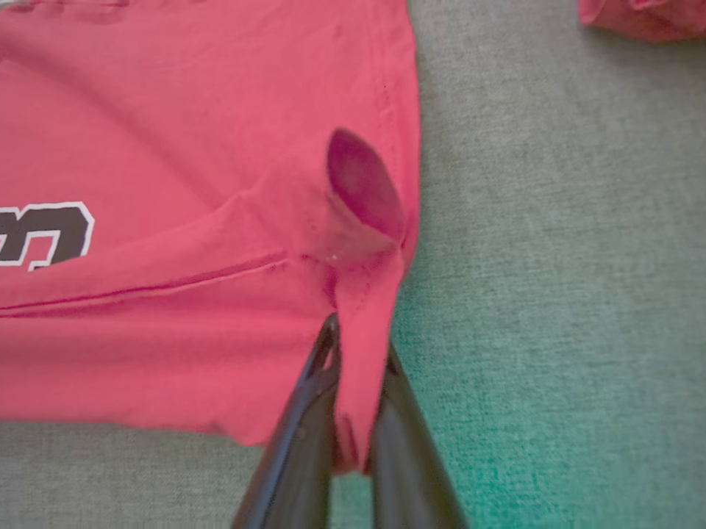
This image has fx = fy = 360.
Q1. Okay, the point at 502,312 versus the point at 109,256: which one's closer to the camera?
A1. The point at 502,312, it seems.

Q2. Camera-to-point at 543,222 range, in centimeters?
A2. I'd estimate 11.6 cm.

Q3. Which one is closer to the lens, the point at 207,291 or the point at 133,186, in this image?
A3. It's the point at 207,291.

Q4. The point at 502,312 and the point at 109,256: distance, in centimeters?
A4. Just about 13.9 cm.

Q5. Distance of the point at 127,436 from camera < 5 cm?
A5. no

